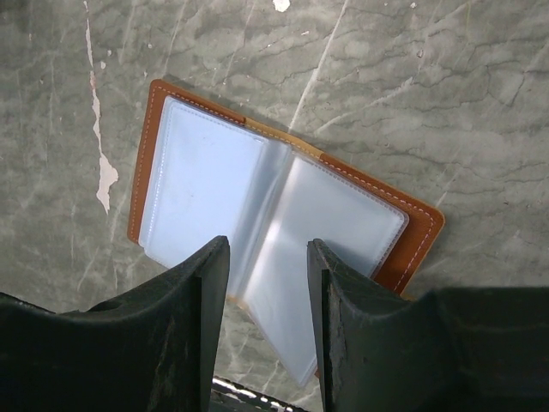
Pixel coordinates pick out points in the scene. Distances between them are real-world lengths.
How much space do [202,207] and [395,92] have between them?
10.8cm

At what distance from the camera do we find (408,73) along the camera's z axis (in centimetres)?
13.8

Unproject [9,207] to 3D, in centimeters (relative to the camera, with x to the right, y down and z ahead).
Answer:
(-21.3, 0.3, 26.1)

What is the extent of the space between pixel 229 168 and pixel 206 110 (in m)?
0.031

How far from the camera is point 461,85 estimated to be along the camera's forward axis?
0.434ft

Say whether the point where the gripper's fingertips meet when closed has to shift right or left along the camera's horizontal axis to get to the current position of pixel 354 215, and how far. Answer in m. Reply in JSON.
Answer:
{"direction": "right", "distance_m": 0.035}

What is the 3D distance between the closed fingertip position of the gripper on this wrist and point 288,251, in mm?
20

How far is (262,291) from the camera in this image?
0.591ft

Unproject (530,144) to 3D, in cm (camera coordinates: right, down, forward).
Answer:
(9.7, -2.3, 12.9)

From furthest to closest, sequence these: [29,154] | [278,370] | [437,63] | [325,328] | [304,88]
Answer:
[29,154]
[278,370]
[304,88]
[437,63]
[325,328]

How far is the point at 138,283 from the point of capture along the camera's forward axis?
0.759 feet

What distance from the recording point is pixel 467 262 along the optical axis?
0.150 m

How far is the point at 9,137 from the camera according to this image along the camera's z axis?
0.238 m

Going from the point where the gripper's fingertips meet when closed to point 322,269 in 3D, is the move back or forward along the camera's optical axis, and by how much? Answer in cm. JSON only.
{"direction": "back", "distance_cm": 3.7}

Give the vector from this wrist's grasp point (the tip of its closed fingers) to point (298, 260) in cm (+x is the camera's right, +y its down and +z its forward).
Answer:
(1.1, 1.1, 1.6)

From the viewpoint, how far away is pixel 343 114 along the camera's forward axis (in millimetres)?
152

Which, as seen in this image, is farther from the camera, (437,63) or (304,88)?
(304,88)

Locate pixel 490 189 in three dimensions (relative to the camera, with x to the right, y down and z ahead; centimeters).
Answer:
(8.7, -0.6, 13.8)

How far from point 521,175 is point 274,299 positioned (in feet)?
0.411

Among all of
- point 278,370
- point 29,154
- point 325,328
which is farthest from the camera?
point 29,154

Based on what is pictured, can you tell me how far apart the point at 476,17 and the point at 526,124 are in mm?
44

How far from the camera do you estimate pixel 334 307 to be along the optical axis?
3.65 inches

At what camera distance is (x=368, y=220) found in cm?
14.5

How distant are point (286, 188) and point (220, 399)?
165mm

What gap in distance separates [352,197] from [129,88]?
139 mm

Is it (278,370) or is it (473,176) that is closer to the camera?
(473,176)
